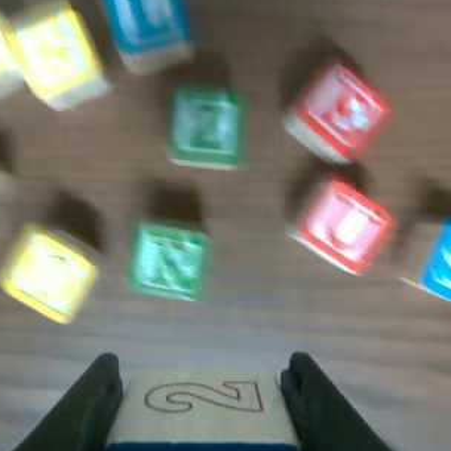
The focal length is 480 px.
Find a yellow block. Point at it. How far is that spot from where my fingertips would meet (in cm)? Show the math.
Where the fingertips would meet: at (188, 383), depth: about 9.5 cm
Yellow block: at (46, 272), depth: about 20.5 cm
Forward = object depth - fingertip depth = 20.5 - 9.5 = 11.0 cm
Right of the fingertips: about -6.1 cm
Down from the fingertips: about -0.8 cm
Straight-line distance = sqrt(forward^2 + right^2 + down^2) = sqrt(11.0^2 + (-6.1)^2 + (-0.8)^2) = 12.6 cm
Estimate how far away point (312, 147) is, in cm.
23.0
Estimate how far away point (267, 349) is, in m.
0.239
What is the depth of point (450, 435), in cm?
24.1
